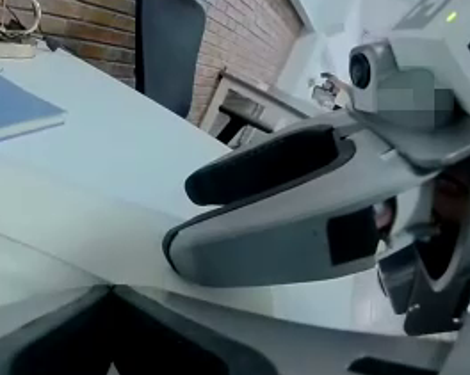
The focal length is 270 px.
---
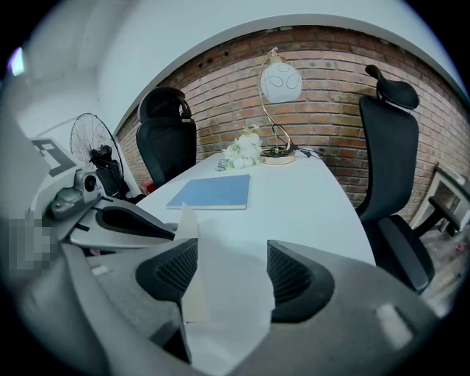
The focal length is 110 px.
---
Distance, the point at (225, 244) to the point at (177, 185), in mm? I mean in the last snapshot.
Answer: 329
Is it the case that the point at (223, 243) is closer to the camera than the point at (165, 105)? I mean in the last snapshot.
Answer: Yep
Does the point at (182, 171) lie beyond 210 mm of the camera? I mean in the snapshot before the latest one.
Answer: Yep
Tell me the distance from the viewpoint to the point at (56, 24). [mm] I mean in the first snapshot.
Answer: 570
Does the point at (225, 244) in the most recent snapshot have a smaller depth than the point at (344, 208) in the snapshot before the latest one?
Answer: Nope
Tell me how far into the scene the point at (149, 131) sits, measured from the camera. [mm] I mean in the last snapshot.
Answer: 323
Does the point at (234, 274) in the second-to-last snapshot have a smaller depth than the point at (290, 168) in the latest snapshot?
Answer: Yep
